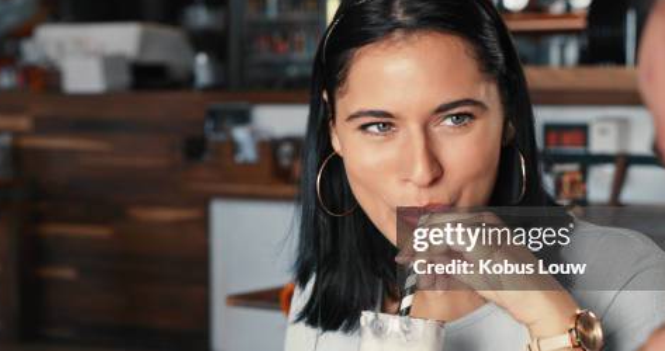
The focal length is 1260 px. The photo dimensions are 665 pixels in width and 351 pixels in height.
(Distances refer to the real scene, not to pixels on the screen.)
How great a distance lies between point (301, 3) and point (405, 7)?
772cm

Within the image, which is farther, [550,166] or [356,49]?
[550,166]

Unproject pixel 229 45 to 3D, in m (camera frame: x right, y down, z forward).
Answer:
(-0.72, -0.91, 8.80)

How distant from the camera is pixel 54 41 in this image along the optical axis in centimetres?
769

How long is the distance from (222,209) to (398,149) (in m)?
5.18

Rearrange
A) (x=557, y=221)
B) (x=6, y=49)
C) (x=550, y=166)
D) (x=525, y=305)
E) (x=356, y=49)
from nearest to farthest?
(x=557, y=221) < (x=525, y=305) < (x=356, y=49) < (x=550, y=166) < (x=6, y=49)

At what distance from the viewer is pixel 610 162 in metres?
4.27

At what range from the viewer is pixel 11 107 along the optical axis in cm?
671

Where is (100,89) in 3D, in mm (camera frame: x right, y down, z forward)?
(-1231, -459, 6670)

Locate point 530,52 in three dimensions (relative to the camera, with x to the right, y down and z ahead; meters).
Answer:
(1.22, -0.76, 7.75)

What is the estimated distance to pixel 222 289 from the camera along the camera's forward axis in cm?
617

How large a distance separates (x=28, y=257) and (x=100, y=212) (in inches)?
19.6

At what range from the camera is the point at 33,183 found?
674cm

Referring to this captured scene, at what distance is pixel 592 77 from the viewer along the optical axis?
5.14 metres

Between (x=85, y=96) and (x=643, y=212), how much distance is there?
6.07 metres

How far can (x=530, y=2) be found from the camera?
609cm

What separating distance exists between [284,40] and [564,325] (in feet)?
26.4

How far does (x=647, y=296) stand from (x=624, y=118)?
4512 millimetres

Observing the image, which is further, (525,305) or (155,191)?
(155,191)

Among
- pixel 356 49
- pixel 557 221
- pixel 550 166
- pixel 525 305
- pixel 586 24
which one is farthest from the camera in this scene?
pixel 586 24

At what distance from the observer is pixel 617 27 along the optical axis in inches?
196

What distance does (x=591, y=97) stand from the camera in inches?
205
